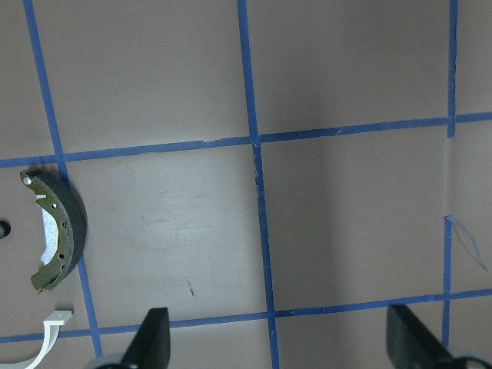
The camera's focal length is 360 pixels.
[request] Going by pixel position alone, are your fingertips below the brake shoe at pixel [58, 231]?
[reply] Yes
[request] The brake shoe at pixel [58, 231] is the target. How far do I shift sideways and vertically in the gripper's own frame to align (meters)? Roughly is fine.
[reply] Left 0.25 m; down 0.03 m
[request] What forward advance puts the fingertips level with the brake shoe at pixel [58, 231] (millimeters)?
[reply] About 280 mm
